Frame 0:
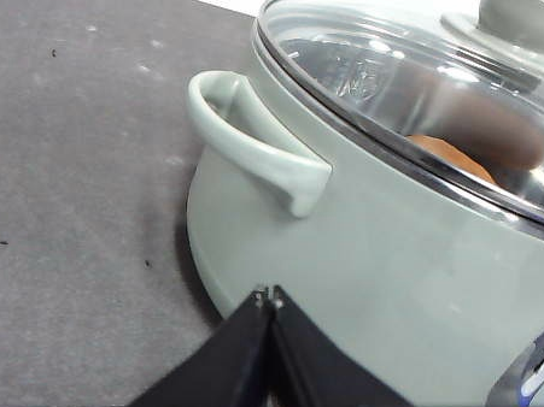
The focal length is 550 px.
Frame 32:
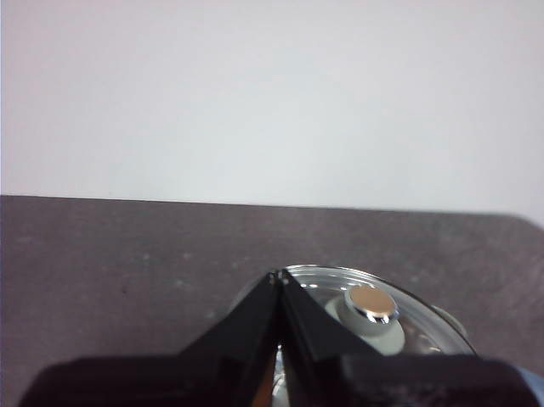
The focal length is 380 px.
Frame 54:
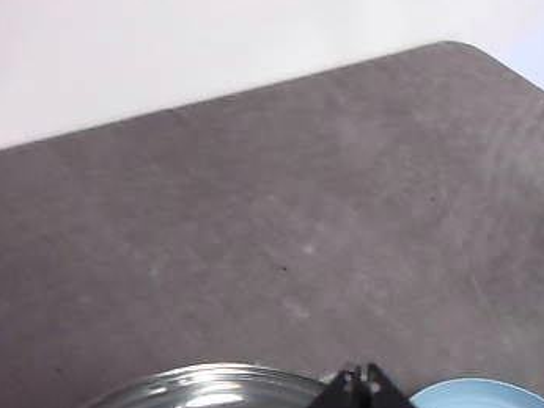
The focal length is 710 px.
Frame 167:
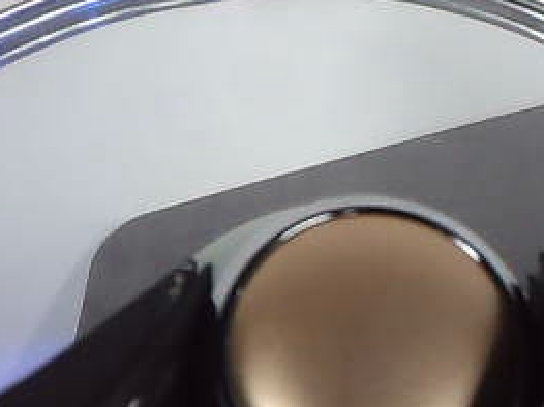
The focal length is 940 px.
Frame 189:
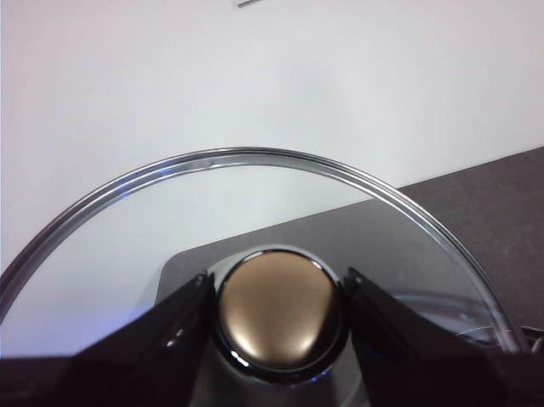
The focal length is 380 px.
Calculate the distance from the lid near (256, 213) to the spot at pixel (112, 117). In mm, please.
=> 354 mm
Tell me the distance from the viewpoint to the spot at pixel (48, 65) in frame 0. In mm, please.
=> 435 mm
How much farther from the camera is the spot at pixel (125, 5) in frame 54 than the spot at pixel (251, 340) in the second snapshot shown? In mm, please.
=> 693 mm
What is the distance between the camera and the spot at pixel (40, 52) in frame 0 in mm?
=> 449 mm
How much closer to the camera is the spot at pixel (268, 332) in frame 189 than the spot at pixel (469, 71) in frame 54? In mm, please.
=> 1006 mm
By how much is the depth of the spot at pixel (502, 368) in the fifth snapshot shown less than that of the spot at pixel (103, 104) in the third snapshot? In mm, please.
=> 779 mm
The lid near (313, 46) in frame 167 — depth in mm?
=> 755 mm
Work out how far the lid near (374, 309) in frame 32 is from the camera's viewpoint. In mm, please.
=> 310 mm
